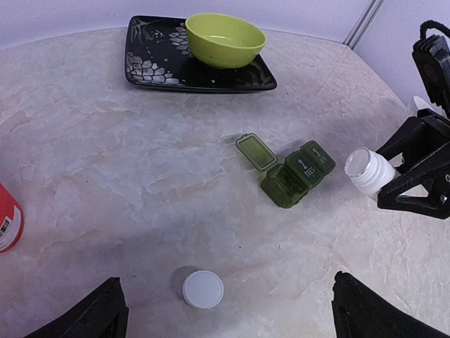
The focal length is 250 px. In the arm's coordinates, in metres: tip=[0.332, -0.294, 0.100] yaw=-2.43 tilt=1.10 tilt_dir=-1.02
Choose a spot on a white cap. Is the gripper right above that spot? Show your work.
White cap: pixel (202, 286)
Where the gripper would land: (195, 306)
Gap right in the picture: about 0.004 m
Gap up in the picture: about 0.015 m
Picture right, in the arm's axes = (cos(yaw), sin(yaw)) = (cos(-2.43), sin(-2.43)) = (-0.757, -0.653)
Picture up, in the arm's axes = (-sin(yaw), cos(yaw)) = (0.653, -0.757)
Move = gap right * picture right + gap up * picture up = 0.004 * (-0.757, -0.653) + 0.015 * (0.653, -0.757) = (0.007, -0.014) m
Goal = tip + move = (0.332, -0.294) + (0.007, -0.014) = (0.339, -0.308) m
Distance to move = sqrt(0.007^2 + (-0.014)^2) = 0.016 m
Lined up (within 0.02 m)? 0.016 < 0.02, so yes
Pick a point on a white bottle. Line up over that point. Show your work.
White bottle: pixel (369, 170)
Where the gripper would land: (195, 306)
Gap right in the picture: about 0.105 m
Gap up in the picture: about 0.076 m
Picture right, in the arm's axes = (cos(yaw), sin(yaw)) = (cos(-2.43), sin(-2.43)) = (-0.757, -0.653)
Picture up, in the arm's axes = (-sin(yaw), cos(yaw)) = (0.653, -0.757)
Move = gap right * picture right + gap up * picture up = 0.105 * (-0.757, -0.653) + 0.076 * (0.653, -0.757) = (-0.030, -0.126) m
Goal = tip + move = (0.332, -0.294) + (-0.030, -0.126) = (0.302, -0.420) m
Distance to move = sqrt((-0.030)^2 + (-0.126)^2) = 0.130 m
Lined up before the move (within 0.02 m)? 0.130 >= 0.02, so no
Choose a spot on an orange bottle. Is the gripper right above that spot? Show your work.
Orange bottle: pixel (11, 215)
Where the gripper would land: (195, 306)
Gap right in the picture: about -0.150 m
Gap up in the picture: about 0.041 m
Picture right, in the arm's axes = (cos(yaw), sin(yaw)) = (cos(-2.43), sin(-2.43)) = (-0.757, -0.653)
Picture up, in the arm's axes = (-sin(yaw), cos(yaw)) = (0.653, -0.757)
Move = gap right * picture right + gap up * picture up = -0.150 * (-0.757, -0.653) + 0.041 * (0.653, -0.757) = (0.140, 0.067) m
Goal = tip + move = (0.332, -0.294) + (0.140, 0.067) = (0.472, -0.227) m
Distance to move = sqrt(0.140^2 + 0.067^2) = 0.155 m
Lined up (within 0.02 m)? 0.155 >= 0.02, so no
